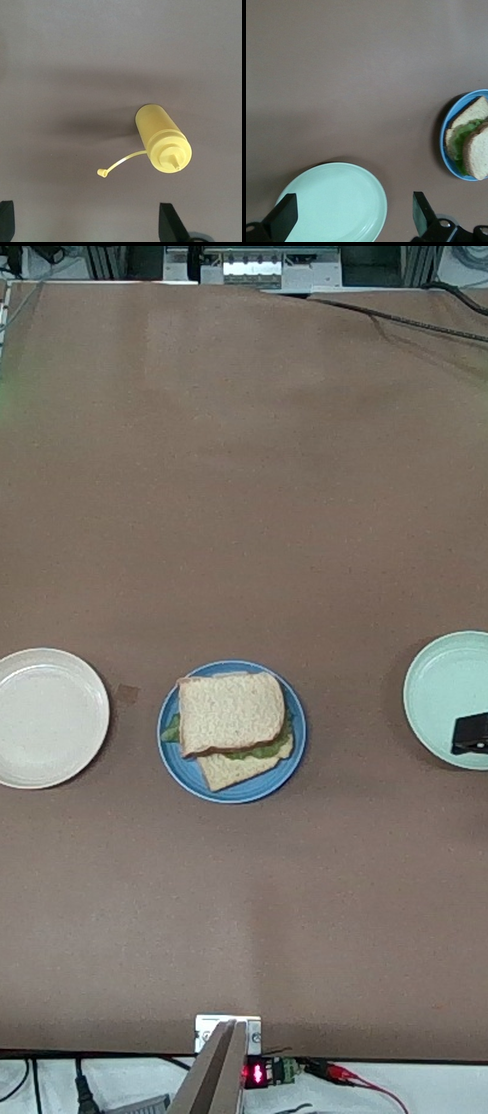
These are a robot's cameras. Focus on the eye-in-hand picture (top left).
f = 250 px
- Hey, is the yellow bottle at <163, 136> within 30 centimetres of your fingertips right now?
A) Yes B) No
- A)
